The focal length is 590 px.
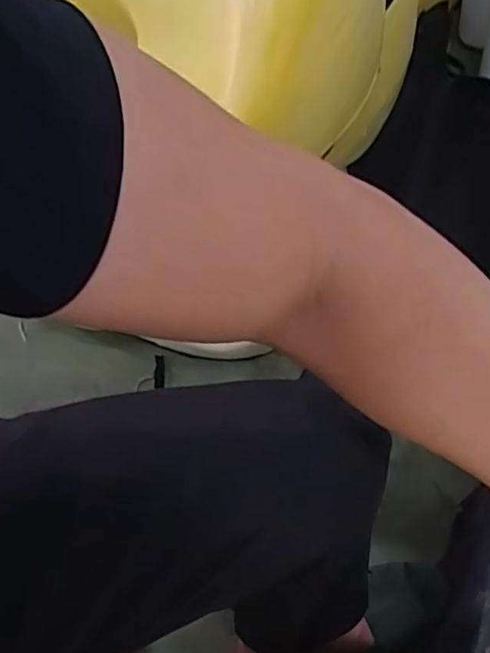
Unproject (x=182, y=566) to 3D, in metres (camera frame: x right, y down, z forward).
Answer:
(-0.036, 0.136, 0.322)

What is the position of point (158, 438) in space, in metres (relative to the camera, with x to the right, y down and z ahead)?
(-0.048, 0.068, 0.349)

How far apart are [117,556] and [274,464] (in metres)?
0.100

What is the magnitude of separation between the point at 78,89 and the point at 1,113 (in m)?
0.024

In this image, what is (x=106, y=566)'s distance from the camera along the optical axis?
31.6 cm

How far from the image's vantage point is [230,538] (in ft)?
1.078

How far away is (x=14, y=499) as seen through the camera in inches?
13.00

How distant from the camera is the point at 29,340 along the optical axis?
41.29 inches

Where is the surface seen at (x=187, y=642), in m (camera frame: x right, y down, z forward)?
(-0.084, 0.435, 0.758)

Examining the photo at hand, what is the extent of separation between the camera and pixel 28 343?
1.054 metres

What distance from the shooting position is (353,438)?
0.356m

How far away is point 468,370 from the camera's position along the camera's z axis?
27.0cm

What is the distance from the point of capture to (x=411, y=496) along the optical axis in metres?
0.780

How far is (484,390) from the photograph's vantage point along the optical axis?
0.272 metres

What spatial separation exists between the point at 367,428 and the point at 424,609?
1.348ft
